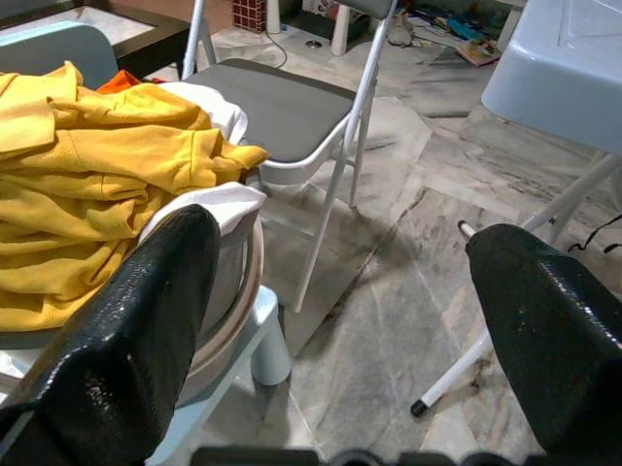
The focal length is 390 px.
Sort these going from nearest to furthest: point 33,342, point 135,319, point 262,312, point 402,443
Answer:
point 135,319, point 33,342, point 262,312, point 402,443

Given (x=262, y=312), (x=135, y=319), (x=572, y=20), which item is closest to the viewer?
(x=135, y=319)

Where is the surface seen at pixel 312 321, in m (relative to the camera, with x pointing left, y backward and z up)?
(-0.001, -0.960, -0.222)

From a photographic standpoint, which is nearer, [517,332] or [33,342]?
[517,332]

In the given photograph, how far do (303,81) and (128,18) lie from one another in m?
0.508

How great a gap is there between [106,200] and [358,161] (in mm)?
836

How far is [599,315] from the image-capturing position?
0.210 feet

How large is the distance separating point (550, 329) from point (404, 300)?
3.228ft

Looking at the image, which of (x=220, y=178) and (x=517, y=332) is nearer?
(x=517, y=332)

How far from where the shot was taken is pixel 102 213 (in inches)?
11.24

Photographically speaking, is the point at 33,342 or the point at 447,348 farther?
the point at 447,348

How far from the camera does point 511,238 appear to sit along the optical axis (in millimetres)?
88

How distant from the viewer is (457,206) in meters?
1.278

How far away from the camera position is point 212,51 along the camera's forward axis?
958 millimetres

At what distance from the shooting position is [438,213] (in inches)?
49.22

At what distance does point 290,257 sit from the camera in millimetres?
1089

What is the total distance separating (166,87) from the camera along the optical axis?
456mm

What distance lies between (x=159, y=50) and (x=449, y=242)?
3.059ft

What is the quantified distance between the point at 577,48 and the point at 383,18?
1.959 feet

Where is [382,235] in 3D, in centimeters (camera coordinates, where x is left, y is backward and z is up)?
(-20.7, -116.8, -1.6)

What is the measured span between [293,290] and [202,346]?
630 mm

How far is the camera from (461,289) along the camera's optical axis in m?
1.057

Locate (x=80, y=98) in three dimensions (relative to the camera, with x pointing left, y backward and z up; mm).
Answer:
(196, -333, 112)
